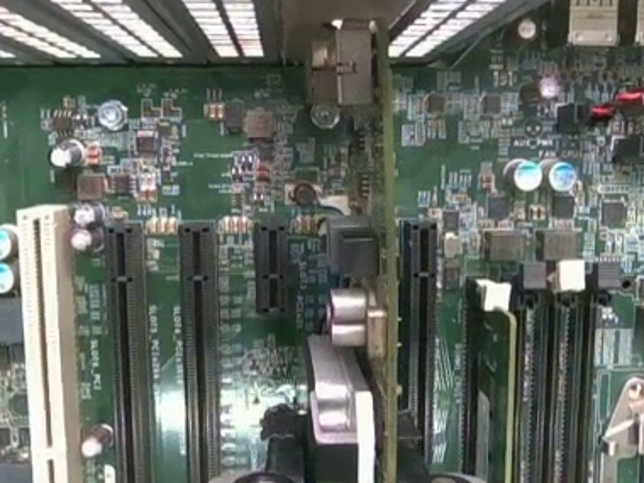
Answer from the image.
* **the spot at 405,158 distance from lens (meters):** 0.187
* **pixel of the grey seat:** Not in frame.
